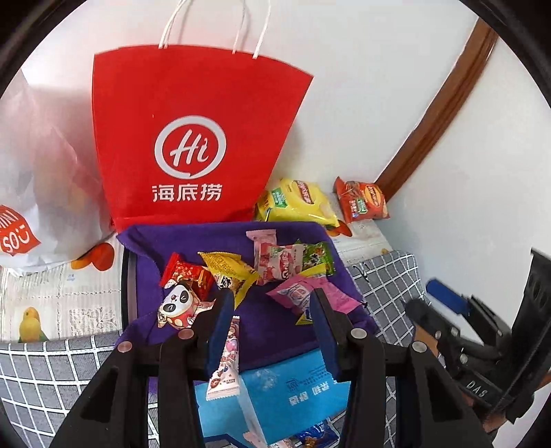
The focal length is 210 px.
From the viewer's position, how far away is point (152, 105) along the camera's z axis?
0.151 m

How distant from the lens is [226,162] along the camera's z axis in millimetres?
244

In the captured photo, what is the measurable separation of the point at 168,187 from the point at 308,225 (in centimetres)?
25.0

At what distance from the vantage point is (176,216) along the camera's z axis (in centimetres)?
28.1

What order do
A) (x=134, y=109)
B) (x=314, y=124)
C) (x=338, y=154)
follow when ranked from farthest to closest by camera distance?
(x=338, y=154), (x=314, y=124), (x=134, y=109)

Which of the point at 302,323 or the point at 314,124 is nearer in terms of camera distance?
the point at 302,323

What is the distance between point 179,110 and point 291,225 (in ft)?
0.859

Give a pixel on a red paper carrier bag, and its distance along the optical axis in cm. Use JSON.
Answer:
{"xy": [192, 137], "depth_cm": 20.1}

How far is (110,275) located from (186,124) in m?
0.228

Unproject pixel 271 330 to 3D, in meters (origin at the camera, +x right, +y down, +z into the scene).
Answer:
(0.001, 0.119, 0.263)

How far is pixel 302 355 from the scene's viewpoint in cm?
21.5

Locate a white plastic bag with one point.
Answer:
(41, 193)

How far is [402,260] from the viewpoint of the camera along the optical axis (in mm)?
483

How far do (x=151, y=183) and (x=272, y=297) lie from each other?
21.7cm

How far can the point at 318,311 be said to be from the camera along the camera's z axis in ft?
0.319

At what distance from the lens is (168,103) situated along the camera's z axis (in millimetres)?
157

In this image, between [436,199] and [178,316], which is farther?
[436,199]

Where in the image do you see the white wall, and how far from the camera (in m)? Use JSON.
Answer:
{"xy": [361, 86], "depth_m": 0.305}

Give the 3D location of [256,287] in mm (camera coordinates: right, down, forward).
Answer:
(-21, 69, 301)

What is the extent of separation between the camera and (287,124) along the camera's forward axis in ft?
0.734
